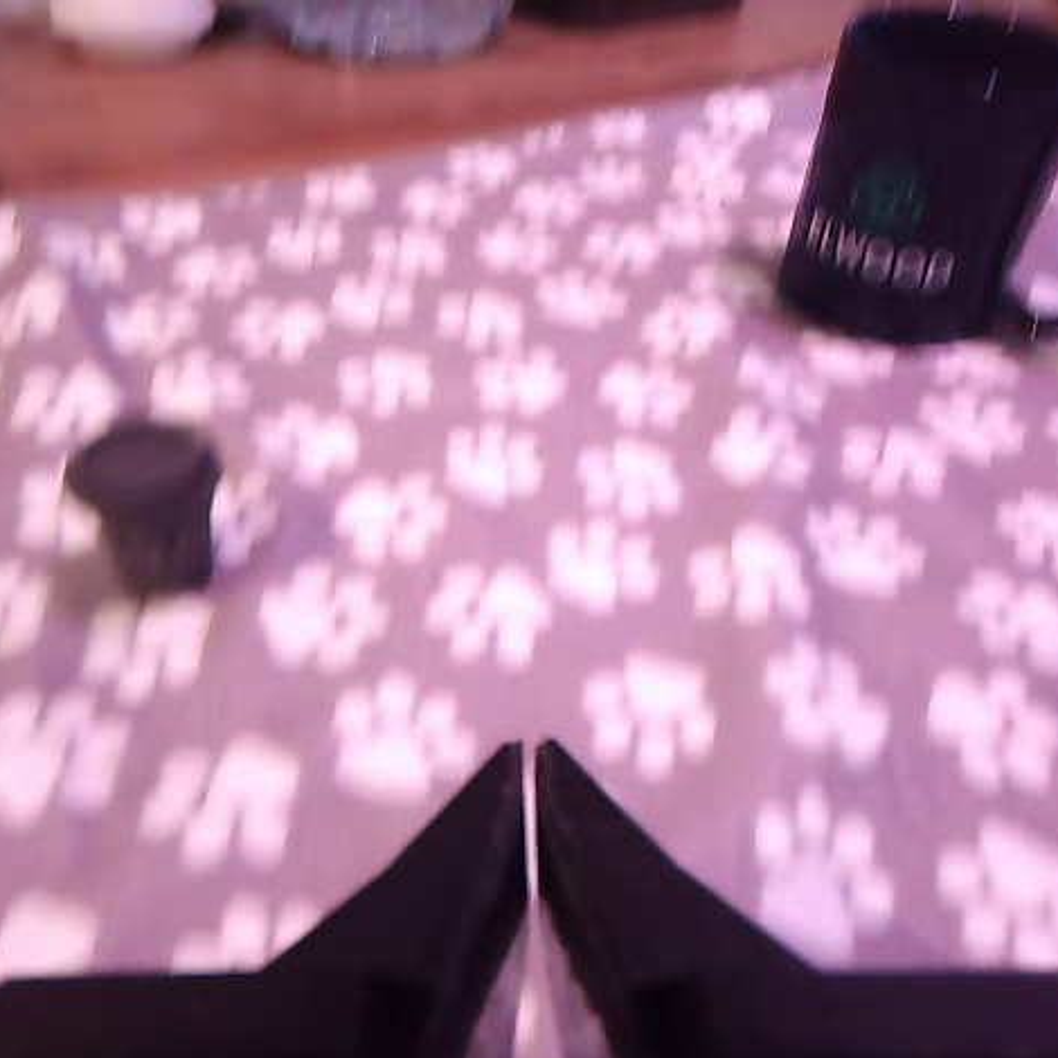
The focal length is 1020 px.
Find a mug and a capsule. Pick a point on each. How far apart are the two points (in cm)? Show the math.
Mug: at (948, 172), depth: about 32.3 cm
Capsule: at (151, 503), depth: about 23.2 cm
Difference in the image plane: about 24.6 cm
Depth difference = 32.3 - 23.2 = 9.1 cm
Total distance = sqrt(difference in the image plane^2 + depth difference^2) = sqrt(24.6^2 + 9.1^2) = 26.2 cm
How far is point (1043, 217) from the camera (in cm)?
44.4
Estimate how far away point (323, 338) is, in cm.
35.1
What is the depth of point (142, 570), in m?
0.251
